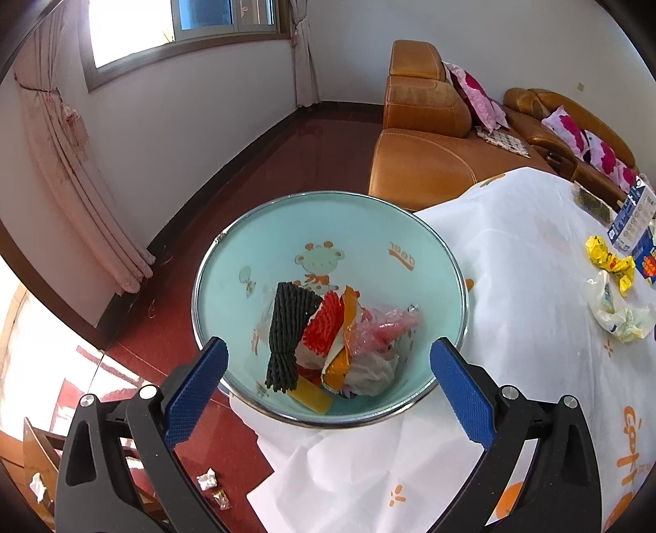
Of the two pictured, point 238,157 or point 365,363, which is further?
point 238,157

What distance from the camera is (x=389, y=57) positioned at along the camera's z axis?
1667 mm

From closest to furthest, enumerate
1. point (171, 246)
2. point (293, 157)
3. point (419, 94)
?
point (419, 94) < point (171, 246) < point (293, 157)

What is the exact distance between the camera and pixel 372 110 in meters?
2.163

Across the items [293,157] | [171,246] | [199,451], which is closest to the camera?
[199,451]

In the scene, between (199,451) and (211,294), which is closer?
(211,294)

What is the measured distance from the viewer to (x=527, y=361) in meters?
0.123

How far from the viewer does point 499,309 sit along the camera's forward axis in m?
0.153

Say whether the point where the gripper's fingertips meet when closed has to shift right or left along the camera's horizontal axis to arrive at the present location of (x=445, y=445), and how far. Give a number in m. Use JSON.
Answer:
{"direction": "right", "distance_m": 0.080}

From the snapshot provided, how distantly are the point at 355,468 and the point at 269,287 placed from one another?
0.223 m

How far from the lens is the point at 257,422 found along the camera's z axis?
32.4cm

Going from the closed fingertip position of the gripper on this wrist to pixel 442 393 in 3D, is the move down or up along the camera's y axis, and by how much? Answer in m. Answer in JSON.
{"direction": "down", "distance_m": 0.055}

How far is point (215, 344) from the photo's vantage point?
0.092 m

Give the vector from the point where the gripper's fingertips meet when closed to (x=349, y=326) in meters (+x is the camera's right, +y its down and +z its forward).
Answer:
(0.021, 0.024, 0.123)

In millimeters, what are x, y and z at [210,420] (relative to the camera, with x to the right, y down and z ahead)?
(-356, 453, 604)

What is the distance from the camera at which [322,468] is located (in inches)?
8.34

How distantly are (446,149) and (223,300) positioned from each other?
0.937m

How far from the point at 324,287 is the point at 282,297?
106 mm

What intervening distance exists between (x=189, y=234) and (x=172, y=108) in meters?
0.636

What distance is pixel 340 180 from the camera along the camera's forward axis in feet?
4.649

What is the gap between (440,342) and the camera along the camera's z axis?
0.099 m

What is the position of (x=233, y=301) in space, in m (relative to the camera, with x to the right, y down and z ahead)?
(-0.094, 0.032, 0.240)

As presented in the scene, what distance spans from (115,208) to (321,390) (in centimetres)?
86.1

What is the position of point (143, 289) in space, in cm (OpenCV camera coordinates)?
(-80.9, 8.8, 88.9)

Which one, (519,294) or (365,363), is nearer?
(519,294)

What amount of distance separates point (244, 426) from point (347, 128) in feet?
7.256

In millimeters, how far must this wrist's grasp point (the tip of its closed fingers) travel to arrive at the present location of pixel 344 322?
135
